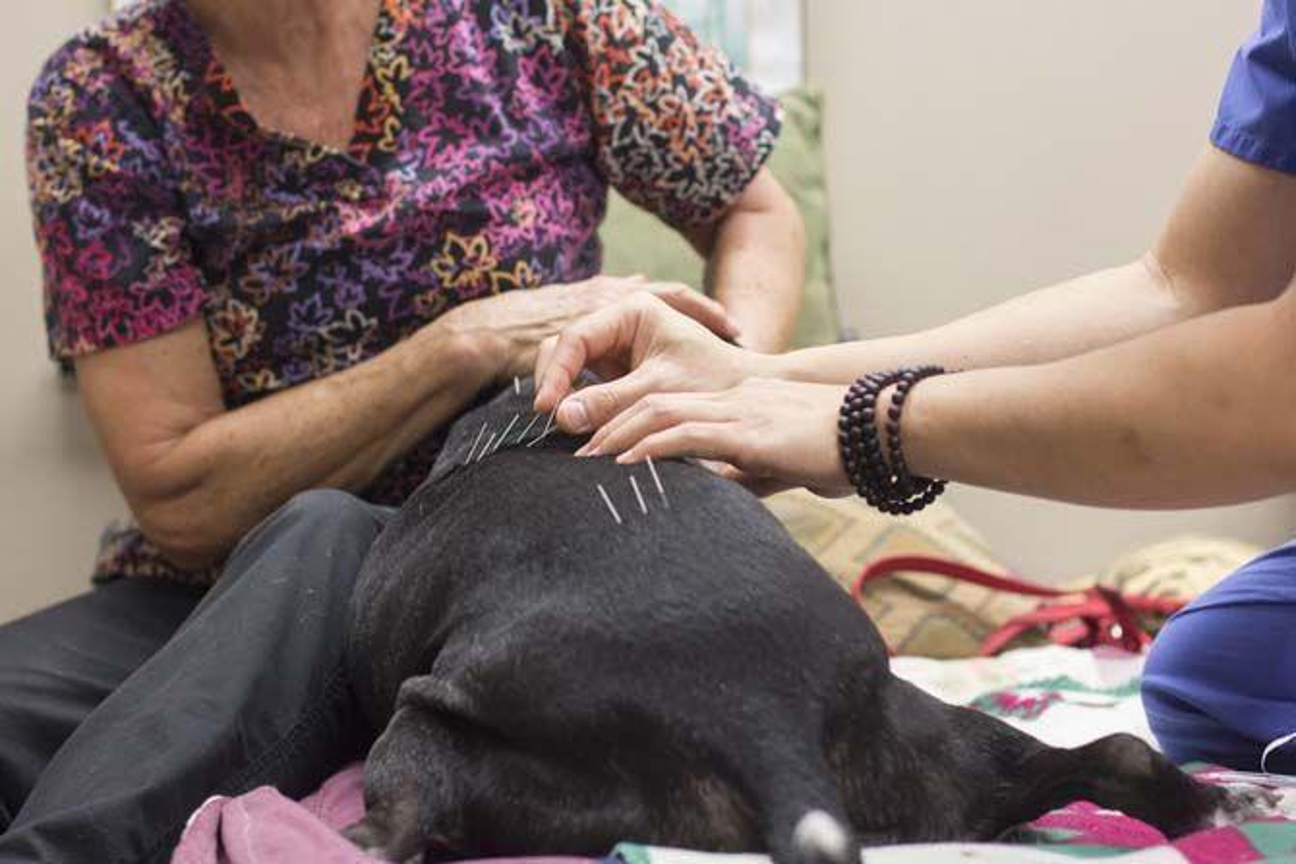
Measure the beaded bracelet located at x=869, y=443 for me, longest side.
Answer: 0.07m end to end.
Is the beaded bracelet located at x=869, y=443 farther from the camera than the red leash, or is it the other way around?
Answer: I'd go with the red leash.
